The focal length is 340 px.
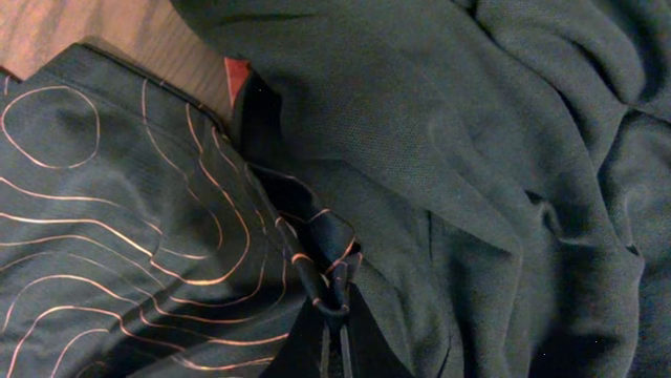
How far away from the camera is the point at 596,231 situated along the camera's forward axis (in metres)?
0.140

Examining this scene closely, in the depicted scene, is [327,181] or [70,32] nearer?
[327,181]

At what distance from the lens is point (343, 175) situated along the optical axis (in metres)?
0.137

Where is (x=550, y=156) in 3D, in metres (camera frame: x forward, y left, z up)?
(0.150, -0.097, 0.014)

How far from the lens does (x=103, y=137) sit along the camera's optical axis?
16.0 centimetres

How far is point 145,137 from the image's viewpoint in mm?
162

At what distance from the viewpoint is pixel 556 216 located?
152 mm

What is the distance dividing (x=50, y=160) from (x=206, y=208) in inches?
3.08

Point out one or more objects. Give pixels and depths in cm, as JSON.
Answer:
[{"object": "black garment", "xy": [503, 158], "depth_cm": 15.6}]

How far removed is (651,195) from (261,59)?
0.178 meters

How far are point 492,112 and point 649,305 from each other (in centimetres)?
11.0

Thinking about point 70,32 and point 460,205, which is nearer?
point 460,205

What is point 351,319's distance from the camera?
0.074 metres

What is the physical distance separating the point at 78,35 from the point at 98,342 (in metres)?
0.151

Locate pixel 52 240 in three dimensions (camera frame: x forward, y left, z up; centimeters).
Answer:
(16.3, 13.5, -2.6)

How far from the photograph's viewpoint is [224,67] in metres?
0.164

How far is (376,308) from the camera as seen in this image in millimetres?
136
